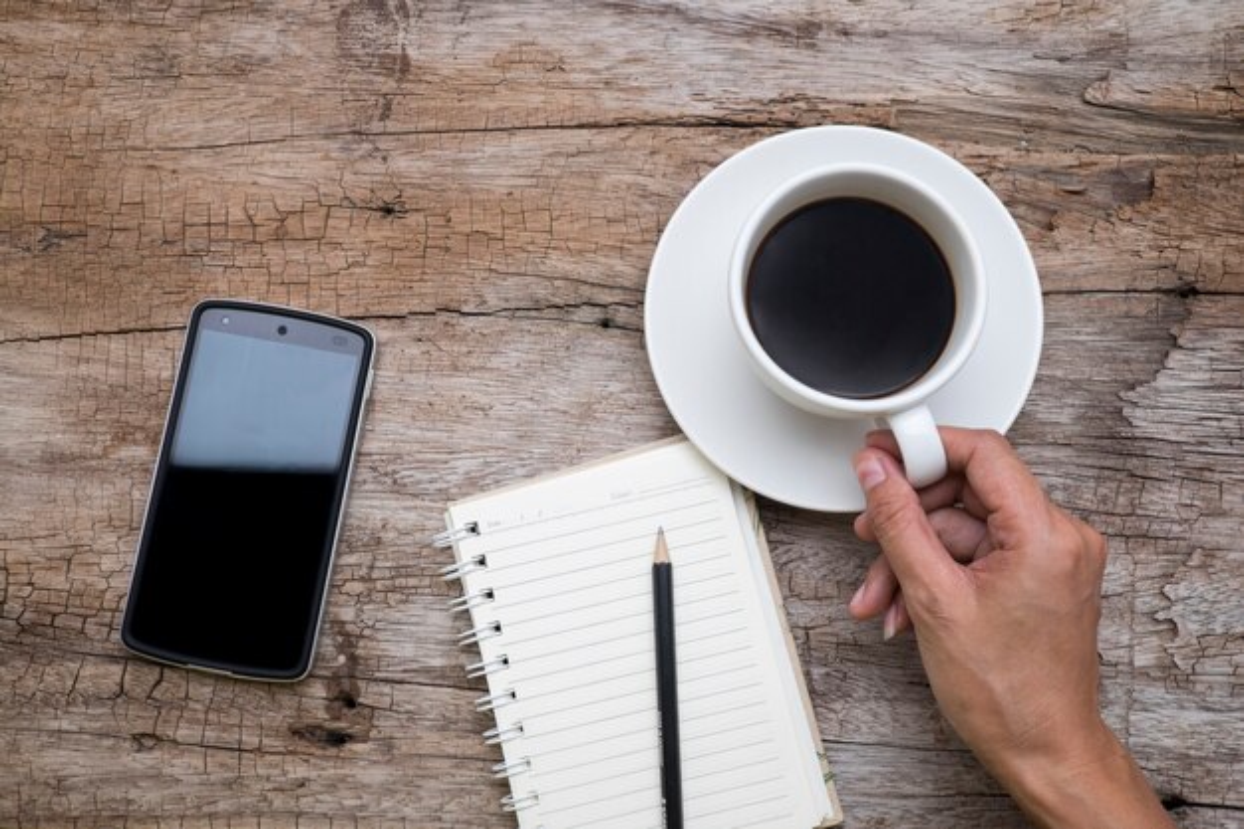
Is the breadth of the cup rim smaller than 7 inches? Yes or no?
Yes
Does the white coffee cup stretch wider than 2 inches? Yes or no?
Yes
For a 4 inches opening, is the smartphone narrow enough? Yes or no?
Yes
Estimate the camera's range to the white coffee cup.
It's about 20.9 inches away.
